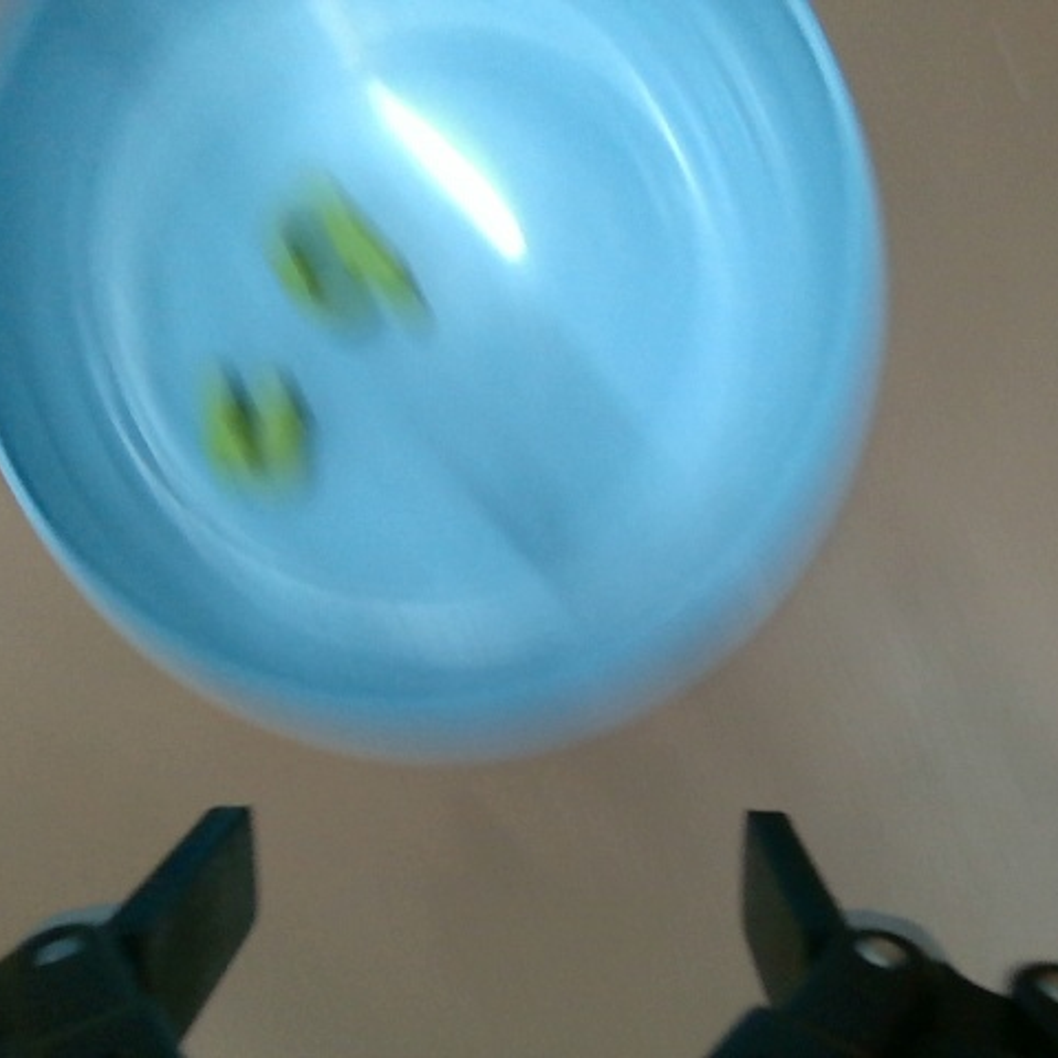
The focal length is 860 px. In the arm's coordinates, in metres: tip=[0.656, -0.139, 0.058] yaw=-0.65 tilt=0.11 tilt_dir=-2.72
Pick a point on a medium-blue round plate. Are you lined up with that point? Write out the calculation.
Medium-blue round plate: at (721, 441)
Spot straight below the gripper: (525, 728)
Offset right in the image ≈ 0.049 m
Offset up in the image ≈ 0.076 m
Image right, in the arm's axes = (cos(yaw), sin(yaw)) = (cos(-0.65), sin(-0.65)) = (0.796, -0.605)
Image up, in the arm's axes = (-sin(yaw), cos(yaw)) = (0.605, 0.796)
Move = offset right × image right + offset up × image up = 0.049 × (0.796, -0.605) + 0.076 × (0.605, 0.796) = (0.085, 0.031) m
Target = tip + move = (0.656, -0.139) + (0.085, 0.031) = (0.741, -0.108) m
Distance to move = √(0.085² + 0.031²) = 0.090 m
Lined up (within 0.02 m)? 0.090 ≥ 0.02, so no
